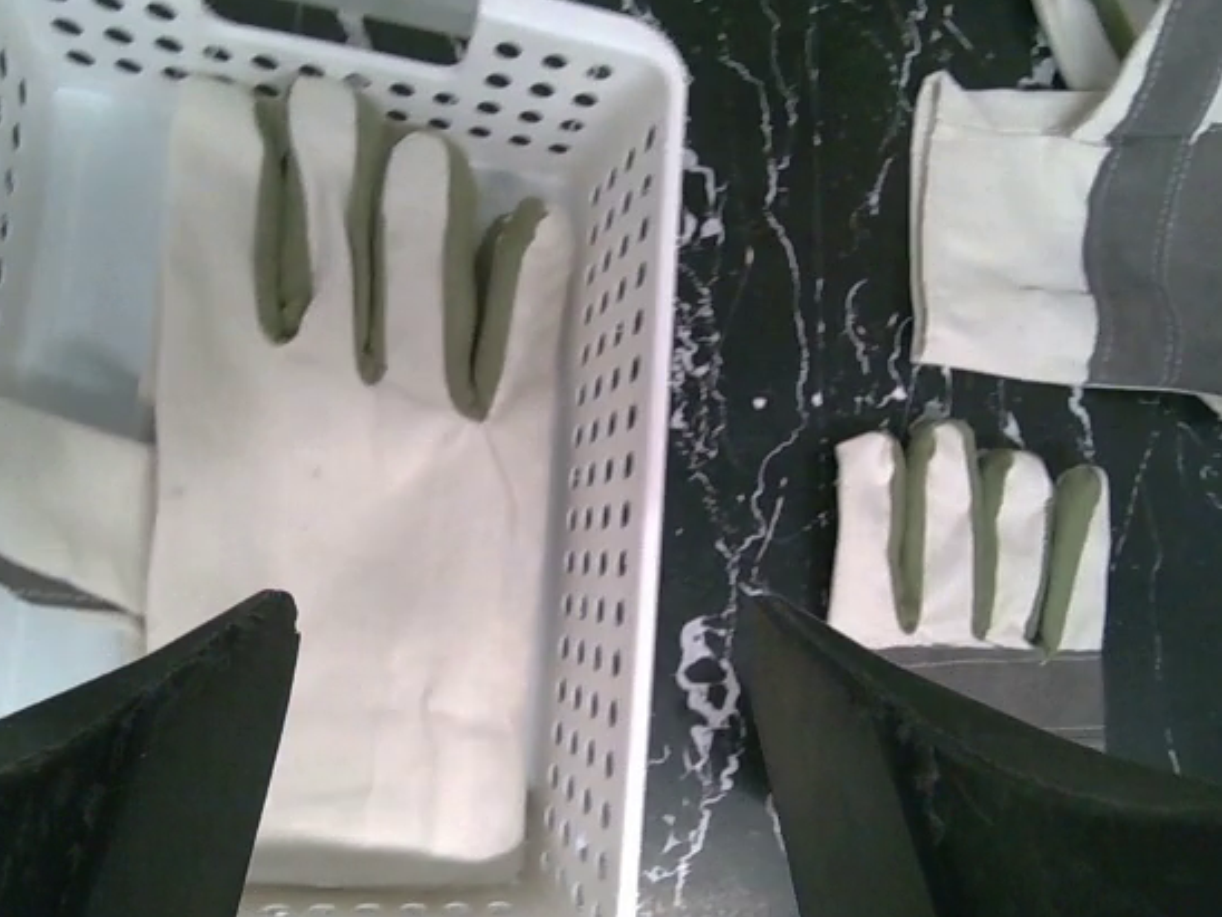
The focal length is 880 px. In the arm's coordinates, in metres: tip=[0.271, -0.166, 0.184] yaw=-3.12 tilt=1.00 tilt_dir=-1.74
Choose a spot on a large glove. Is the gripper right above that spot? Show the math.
Large glove: pixel (353, 460)
Where the gripper would land: (398, 601)
Offset right in the picture ≈ -0.016 m
Offset up in the picture ≈ 0.047 m
Picture right, in the arm's axes = (cos(yaw), sin(yaw)) = (cos(-3.12), sin(-3.12)) = (-1.000, -0.022)
Picture up, in the arm's axes = (-sin(yaw), cos(yaw)) = (0.022, -1.000)
Move = offset right × picture right + offset up × picture up = -0.016 × (-1.000, -0.022) + 0.047 × (0.022, -1.000) = (0.017, -0.047) m
New position = tip + move = (0.271, -0.166) + (0.017, -0.047) = (0.288, -0.213) m
Length of the move = √(0.017² + (-0.047)²) = 0.050 m
Lined up (within 0.02 m)? 0.050 ≥ 0.02, so no
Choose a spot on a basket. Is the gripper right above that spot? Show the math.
Basket: pixel (16, 204)
Where the gripper would land: (398, 601)
Offset right in the picture ≈ -0.124 m
Offset up in the picture ≈ 0.126 m
Picture right, in the arm's axes = (cos(yaw), sin(yaw)) = (cos(-3.12), sin(-3.12)) = (-1.000, -0.022)
Picture up, in the arm's axes = (-sin(yaw), cos(yaw)) = (0.022, -1.000)
Move = offset right × picture right + offset up × picture up = -0.124 × (-1.000, -0.022) + 0.126 × (0.022, -1.000) = (0.127, -0.123) m
New position = tip + move = (0.271, -0.166) + (0.127, -0.123) = (0.398, -0.289) m
Length of the move = √(0.127² + (-0.123)²) = 0.177 m
Lined up (within 0.02 m)? 0.177 ≥ 0.02, so no
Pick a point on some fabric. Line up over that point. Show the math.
Fabric: pixel (1082, 226)
Where the gripper would land: (398, 601)
Offset right in the picture ≈ 0.305 m
Offset up in the picture ≈ 0.168 m
Picture right, in the arm's axes = (cos(yaw), sin(yaw)) = (cos(-3.12), sin(-3.12)) = (-1.000, -0.022)
Picture up, in the arm's axes = (-sin(yaw), cos(yaw)) = (0.022, -1.000)
Move = offset right × picture right + offset up × picture up = 0.305 × (-1.000, -0.022) + 0.168 × (0.022, -1.000) = (-0.301, -0.175) m
New position = tip + move = (0.271, -0.166) + (-0.301, -0.175) = (-0.030, -0.341) m
Length of the move = √((-0.301)² + (-0.175)²) = 0.348 m
Already lined up (within 0.02 m)? 0.348 ≥ 0.02, so no
